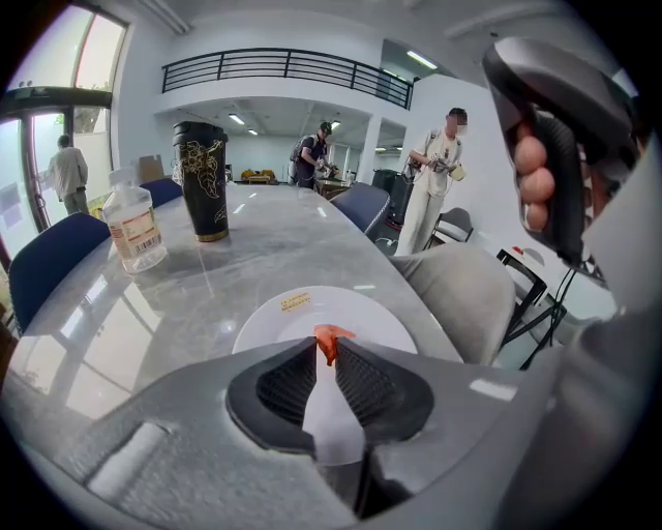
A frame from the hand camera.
(1) Where in the image do you see a round white plate, and how far from the camera (in centimeters)?
Solution: x=259, y=323, 13 cm
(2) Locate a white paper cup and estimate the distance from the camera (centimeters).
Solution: I don't see the white paper cup anywhere in the frame.
(3) Find the tall black cup. Give the pixel, then the depth in centimeters.
Solution: x=202, y=182, 19 cm
(4) I'd like the distance from the camera to the spot at pixel x=452, y=194. Answer in centimeters. A rough figure will do. Use a full sentence.
Solution: The spot at pixel x=452, y=194 appears at a camera distance of 217 cm.
